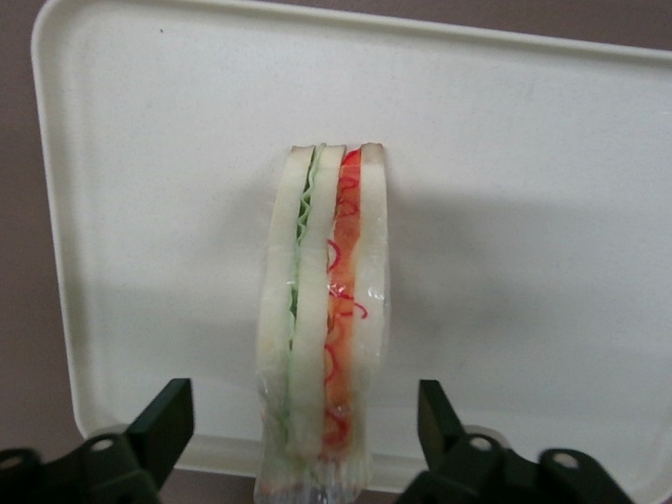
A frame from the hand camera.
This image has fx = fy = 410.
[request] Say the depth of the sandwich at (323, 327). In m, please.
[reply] 0.155 m, roughly.
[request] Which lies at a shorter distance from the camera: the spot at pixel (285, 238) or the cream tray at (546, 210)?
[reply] I'd say the spot at pixel (285, 238).
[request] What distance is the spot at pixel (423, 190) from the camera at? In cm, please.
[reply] That's 20.9 cm.
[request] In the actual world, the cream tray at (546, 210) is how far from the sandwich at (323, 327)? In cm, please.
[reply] approx 13.5 cm
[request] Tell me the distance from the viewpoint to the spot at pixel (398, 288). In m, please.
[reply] I'd say 0.227 m.
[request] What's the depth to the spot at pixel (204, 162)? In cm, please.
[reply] It's about 20.9 cm away.
